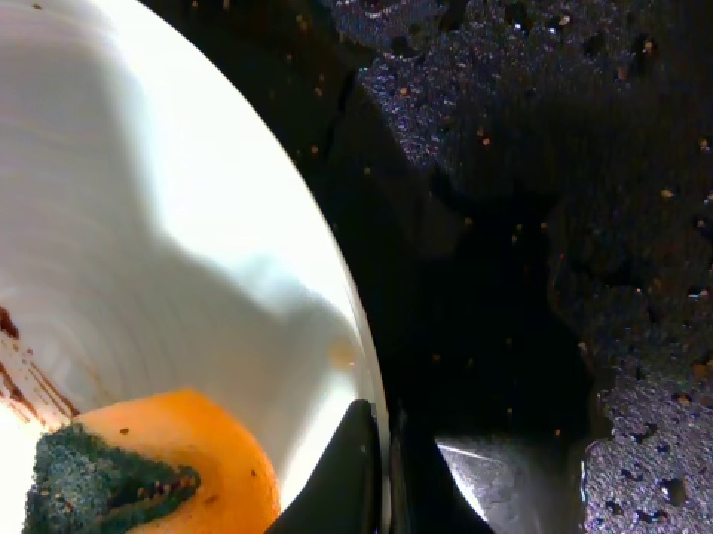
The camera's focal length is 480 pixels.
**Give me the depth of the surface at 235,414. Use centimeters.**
about 10.2 centimeters

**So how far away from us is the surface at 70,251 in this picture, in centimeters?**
about 10.9 centimeters

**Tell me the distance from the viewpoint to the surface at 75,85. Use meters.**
about 0.099 meters

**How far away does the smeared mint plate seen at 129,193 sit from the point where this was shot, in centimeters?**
about 10.1 centimeters

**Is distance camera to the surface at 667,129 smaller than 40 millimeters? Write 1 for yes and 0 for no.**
0

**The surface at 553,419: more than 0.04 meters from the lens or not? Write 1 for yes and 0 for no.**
1

